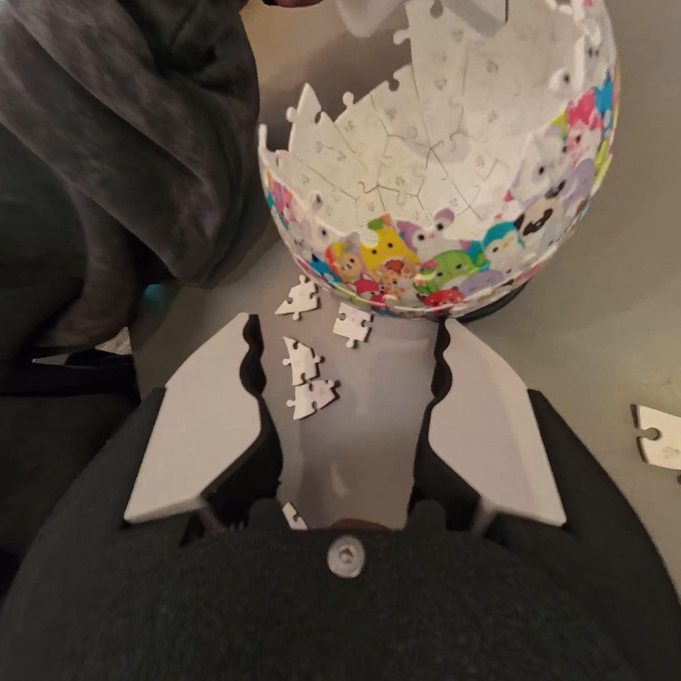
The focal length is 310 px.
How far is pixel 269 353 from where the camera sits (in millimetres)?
264

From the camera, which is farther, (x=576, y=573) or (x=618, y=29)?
(x=618, y=29)

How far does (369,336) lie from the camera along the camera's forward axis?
0.708 ft

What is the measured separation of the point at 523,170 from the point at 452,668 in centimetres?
9.5

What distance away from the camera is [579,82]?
74 millimetres

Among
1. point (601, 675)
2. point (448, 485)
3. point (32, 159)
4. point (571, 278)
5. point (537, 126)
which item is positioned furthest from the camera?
point (32, 159)

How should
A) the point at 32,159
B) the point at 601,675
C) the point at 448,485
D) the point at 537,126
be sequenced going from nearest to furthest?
the point at 601,675, the point at 448,485, the point at 537,126, the point at 32,159

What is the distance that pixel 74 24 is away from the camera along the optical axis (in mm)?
158

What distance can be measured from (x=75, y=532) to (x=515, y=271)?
0.397 feet

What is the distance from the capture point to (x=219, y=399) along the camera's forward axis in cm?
8.4

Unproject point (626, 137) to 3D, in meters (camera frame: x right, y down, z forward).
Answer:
(0.145, -0.102, 0.152)

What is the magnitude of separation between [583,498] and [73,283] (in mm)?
365

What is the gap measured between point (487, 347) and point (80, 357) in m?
0.429

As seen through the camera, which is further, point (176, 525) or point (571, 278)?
point (571, 278)

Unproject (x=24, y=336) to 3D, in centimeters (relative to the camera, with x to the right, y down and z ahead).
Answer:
(-26.6, -0.3, 27.1)

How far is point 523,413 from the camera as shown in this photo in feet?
0.258

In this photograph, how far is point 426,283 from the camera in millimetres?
94

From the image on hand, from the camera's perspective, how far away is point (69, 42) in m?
0.160

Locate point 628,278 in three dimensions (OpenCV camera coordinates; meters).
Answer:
(0.139, -0.029, 0.144)

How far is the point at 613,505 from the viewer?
59 mm

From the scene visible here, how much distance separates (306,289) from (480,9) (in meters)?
0.178

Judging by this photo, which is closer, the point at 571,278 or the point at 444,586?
the point at 444,586

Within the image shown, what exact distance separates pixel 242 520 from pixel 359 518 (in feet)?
0.510
